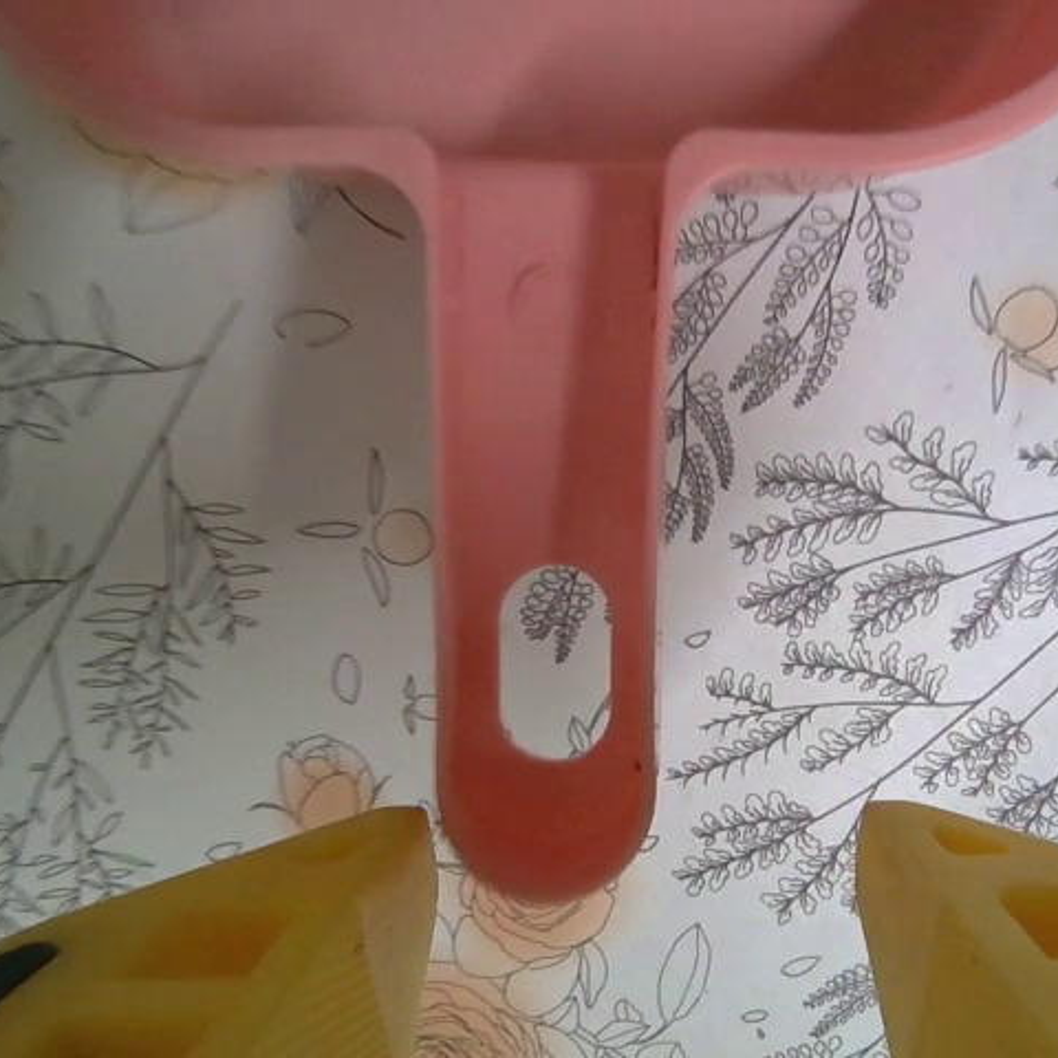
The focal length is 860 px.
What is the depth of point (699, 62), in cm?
11.8
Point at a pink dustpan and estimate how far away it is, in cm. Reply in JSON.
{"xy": [549, 131], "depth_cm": 12.0}
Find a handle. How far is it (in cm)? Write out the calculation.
Location: (545, 353)
Endpoints: (544, 165), (552, 901)
Size in pixels = √((552 - 544)² + (901 - 165)²) = 736 px
Real size ≈ 8.4 cm
Distance from the camera = focal length · real size / size in pixels = 860 · 8.4 / 736 = 9.8 cm
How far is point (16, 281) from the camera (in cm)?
12.4
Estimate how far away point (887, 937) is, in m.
0.08
